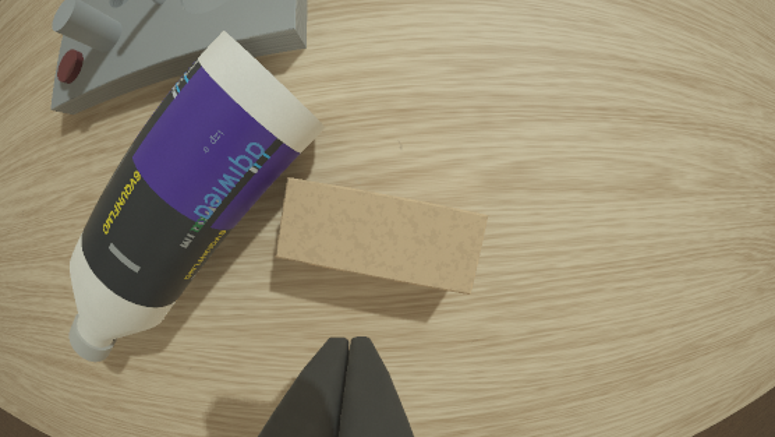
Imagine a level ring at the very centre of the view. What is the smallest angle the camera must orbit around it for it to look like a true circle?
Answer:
3 deg
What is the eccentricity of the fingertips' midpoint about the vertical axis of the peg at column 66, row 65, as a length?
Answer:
24.1 cm
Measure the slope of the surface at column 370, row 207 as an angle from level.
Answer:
0 deg
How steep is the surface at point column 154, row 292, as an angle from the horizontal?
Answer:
59 deg
